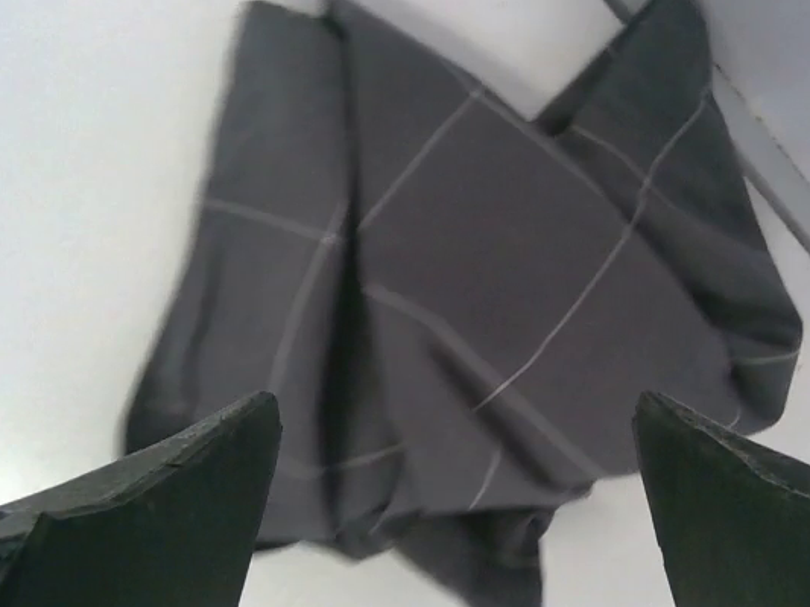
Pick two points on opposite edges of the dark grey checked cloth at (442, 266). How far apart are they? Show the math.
Physical span ≈ 27.0 cm
Endpoints: (204, 198), (792, 367)
Apparent span = sqrt((792 - 204)^2 + (367 - 198)^2) = 612 px
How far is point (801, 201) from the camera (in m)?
0.337
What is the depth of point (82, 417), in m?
0.252
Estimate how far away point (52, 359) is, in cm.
24.6
